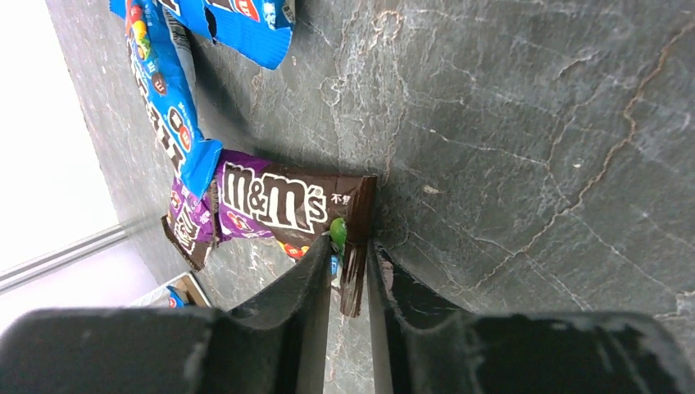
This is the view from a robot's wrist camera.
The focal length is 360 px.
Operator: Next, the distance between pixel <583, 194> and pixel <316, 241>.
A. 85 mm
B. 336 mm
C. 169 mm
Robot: A
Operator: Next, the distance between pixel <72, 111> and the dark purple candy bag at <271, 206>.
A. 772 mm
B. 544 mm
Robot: B
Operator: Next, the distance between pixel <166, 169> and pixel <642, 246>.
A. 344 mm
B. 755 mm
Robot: A
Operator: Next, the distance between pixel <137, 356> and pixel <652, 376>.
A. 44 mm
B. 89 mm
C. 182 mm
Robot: A
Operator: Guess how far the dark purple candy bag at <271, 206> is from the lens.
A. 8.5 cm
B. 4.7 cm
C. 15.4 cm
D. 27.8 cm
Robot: C
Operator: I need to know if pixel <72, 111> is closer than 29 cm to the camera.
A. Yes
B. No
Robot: B
